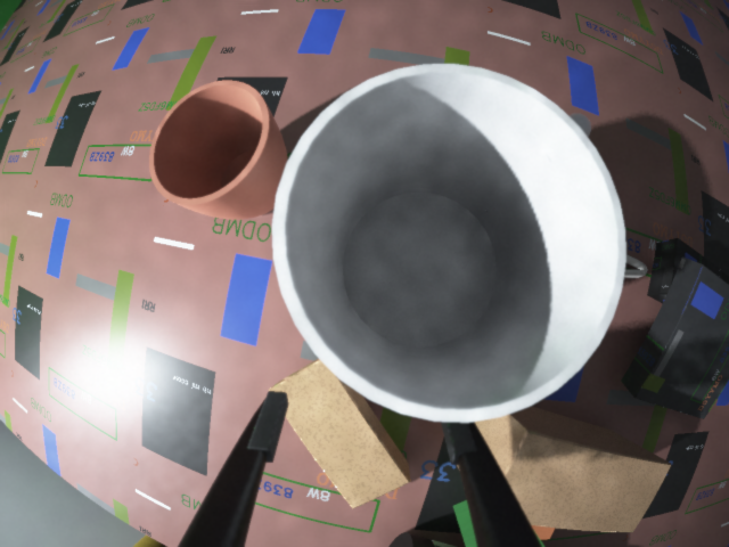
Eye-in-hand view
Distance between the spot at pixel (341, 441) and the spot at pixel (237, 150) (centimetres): 17.0 cm
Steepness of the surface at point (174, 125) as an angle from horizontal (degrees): 89°
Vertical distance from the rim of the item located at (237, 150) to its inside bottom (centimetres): 5.7 cm
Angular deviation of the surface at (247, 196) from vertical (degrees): 3°
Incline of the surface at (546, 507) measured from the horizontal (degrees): 0°
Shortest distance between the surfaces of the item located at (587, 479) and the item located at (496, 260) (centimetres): 3.2 cm
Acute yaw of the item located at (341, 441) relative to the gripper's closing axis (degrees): 57°
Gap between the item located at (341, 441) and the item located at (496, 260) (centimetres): 2.0 cm
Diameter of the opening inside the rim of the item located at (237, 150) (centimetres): 5.5 cm
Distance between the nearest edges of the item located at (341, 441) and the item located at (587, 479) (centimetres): 2.6 cm
